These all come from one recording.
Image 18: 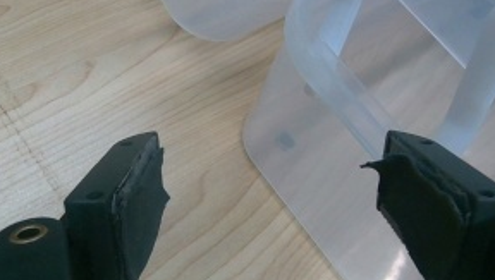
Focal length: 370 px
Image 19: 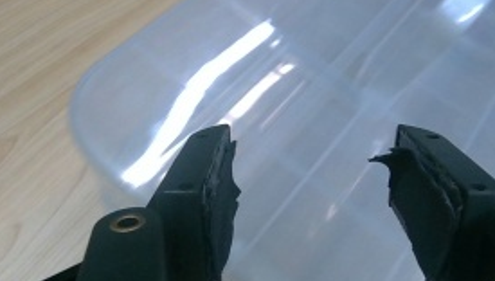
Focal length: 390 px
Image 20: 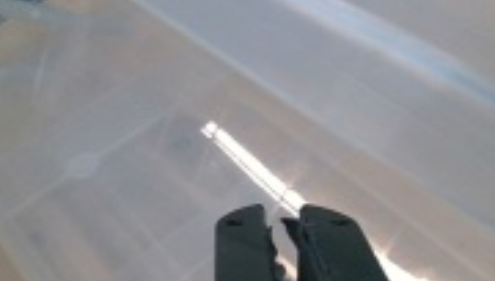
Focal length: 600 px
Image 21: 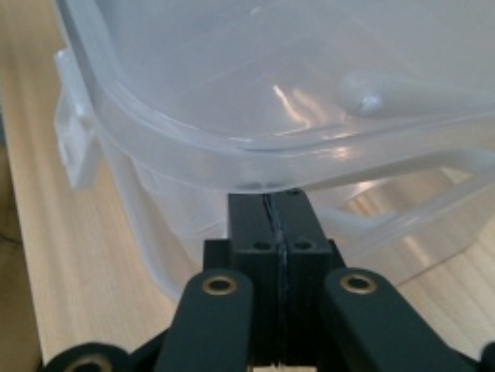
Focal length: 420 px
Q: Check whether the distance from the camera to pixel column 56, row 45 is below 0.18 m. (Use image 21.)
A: No
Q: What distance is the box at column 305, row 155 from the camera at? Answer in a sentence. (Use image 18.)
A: I'd say 0.237 m.
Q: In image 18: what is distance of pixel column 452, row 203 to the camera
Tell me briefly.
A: 0.075 m or so.
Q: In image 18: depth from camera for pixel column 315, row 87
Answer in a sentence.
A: Its depth is about 0.143 m.
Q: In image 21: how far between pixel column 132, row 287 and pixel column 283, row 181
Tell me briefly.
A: Roughly 0.185 m in a straight line.
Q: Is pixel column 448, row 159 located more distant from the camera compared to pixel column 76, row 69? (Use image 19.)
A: No
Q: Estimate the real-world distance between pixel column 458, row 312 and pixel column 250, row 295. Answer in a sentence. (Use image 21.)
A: I get 0.204 m.
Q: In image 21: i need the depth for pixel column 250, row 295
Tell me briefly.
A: Somewhere near 0.069 m.
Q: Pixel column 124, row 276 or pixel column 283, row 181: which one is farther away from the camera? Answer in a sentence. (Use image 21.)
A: I'd go with pixel column 124, row 276.
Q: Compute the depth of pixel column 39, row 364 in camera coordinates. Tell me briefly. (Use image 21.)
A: 0.264 m or so.
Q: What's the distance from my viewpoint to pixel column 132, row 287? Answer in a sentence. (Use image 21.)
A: That's 0.264 m.
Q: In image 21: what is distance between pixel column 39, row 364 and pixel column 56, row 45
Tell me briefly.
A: roughly 0.318 m
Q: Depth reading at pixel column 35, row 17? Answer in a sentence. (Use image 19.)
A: It's about 0.408 m away.
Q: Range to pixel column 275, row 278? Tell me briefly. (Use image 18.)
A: Around 0.198 m.
